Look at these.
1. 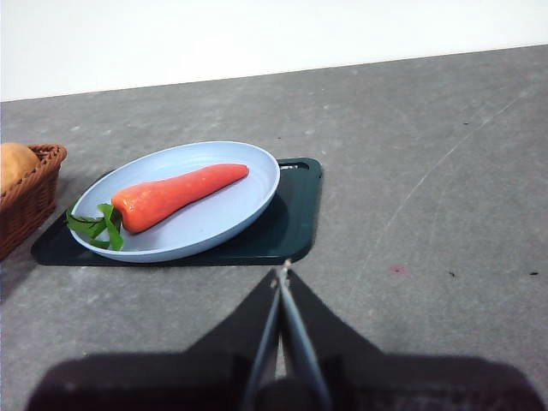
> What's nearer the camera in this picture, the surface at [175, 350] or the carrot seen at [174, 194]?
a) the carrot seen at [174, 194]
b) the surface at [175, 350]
b)
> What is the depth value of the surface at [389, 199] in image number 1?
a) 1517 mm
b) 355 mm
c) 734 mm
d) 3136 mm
b)
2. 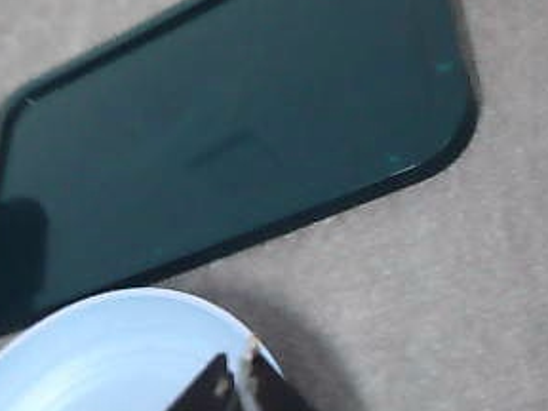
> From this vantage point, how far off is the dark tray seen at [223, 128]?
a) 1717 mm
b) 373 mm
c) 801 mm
b)
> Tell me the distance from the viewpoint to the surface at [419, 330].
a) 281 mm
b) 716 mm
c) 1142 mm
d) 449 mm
a)
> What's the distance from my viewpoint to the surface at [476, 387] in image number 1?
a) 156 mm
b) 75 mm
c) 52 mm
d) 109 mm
c)
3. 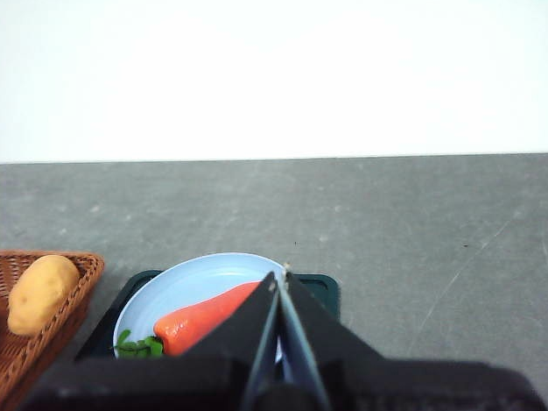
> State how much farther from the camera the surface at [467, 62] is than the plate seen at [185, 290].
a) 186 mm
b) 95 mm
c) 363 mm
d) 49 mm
a)
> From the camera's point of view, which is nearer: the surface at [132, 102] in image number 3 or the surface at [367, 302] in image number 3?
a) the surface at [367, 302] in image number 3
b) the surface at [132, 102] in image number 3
a)
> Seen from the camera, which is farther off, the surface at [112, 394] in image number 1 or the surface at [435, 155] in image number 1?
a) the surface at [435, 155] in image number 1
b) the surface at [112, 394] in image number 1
a)
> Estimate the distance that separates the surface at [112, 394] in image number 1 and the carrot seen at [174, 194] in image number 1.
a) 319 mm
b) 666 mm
a)
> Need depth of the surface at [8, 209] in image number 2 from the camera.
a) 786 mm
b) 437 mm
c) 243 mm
b)
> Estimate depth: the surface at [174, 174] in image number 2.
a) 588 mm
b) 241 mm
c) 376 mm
c)
